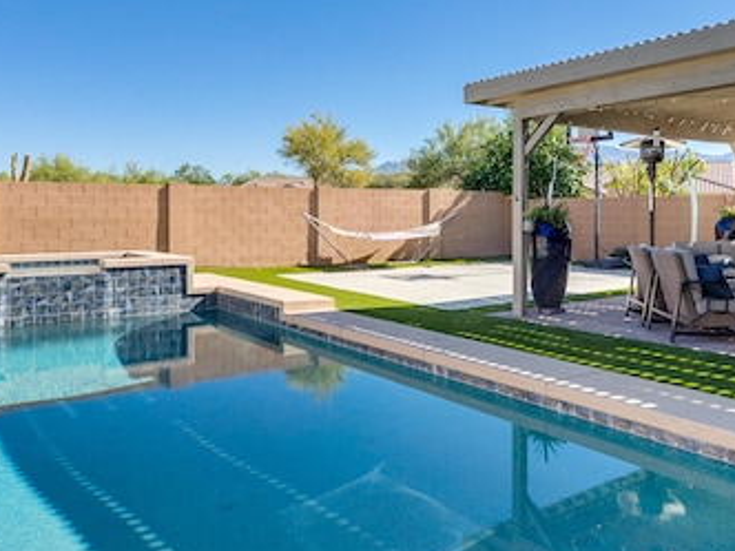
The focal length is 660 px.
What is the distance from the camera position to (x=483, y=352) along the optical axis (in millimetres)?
4892

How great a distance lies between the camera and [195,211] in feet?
36.3

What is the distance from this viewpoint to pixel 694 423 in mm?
3270

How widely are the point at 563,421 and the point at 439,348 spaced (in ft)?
4.38

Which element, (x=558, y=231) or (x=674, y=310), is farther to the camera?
(x=558, y=231)

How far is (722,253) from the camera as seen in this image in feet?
21.8

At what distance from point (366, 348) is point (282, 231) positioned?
22.0 feet

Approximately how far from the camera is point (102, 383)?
5.07 metres

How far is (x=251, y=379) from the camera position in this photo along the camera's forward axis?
513cm

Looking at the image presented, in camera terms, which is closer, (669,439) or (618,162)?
(669,439)

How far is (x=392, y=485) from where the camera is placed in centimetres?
316

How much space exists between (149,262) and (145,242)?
2.69 metres

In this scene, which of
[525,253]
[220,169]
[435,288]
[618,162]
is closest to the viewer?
[525,253]

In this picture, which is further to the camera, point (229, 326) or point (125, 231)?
point (125, 231)

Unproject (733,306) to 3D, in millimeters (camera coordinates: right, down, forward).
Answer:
(2810, 223, 5187)

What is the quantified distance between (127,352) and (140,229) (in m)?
4.87

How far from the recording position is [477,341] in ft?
17.4

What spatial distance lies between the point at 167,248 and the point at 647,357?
8059mm

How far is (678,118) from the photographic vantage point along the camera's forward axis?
7.90 m

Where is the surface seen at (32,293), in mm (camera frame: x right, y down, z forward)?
(-3770, 184, 7430)

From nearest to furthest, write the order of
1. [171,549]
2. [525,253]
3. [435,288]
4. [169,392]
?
[171,549]
[169,392]
[525,253]
[435,288]

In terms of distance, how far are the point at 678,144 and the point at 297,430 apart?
727cm

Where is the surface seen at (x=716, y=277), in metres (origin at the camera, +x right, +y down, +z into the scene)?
(2.74, 0.00, 5.29)
